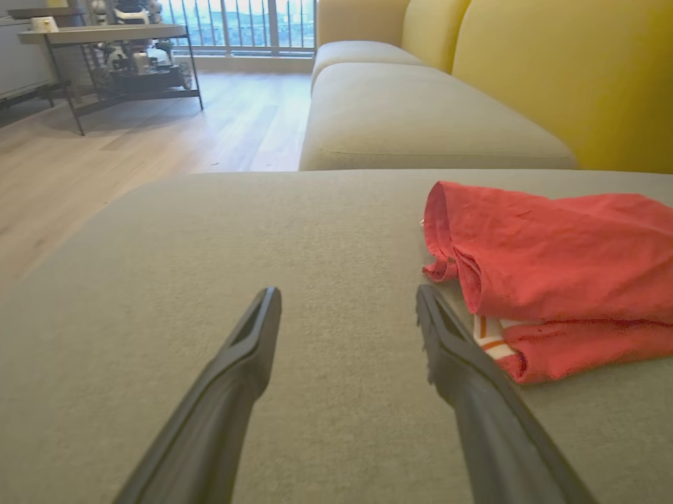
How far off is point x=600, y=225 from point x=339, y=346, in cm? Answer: 20.5 centimetres.
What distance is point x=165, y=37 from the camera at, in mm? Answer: 1871 millimetres.
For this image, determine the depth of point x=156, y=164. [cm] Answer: 147.6 centimetres.
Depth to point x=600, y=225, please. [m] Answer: 0.237 metres.
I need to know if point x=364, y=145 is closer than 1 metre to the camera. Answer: Yes.
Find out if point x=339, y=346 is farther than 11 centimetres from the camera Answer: Yes.
